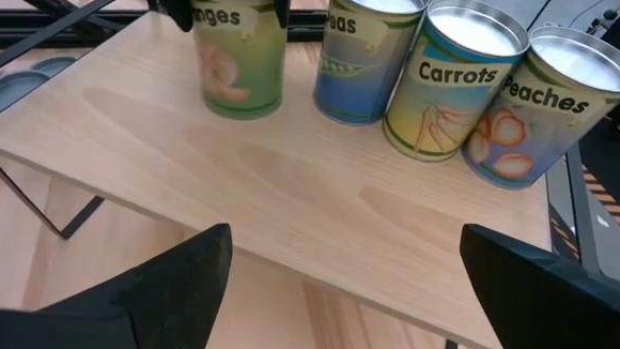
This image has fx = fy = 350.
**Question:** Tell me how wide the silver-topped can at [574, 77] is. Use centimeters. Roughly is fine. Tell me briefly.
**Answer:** The span of the silver-topped can at [574, 77] from edge to edge is 6 centimetres.

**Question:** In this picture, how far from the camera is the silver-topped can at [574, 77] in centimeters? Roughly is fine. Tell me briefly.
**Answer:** From the lens, the silver-topped can at [574, 77] is about 20 centimetres away.

